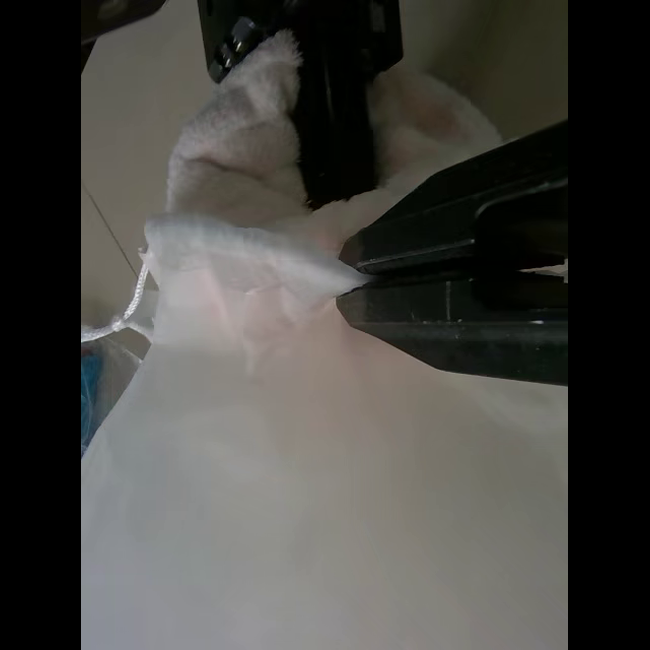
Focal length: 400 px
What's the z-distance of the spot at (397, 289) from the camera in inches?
2.6
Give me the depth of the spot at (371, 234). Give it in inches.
2.8
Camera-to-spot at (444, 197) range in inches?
2.4
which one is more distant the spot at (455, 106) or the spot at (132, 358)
spot at (132, 358)
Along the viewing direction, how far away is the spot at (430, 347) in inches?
2.6
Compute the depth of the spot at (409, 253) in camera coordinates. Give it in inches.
2.5
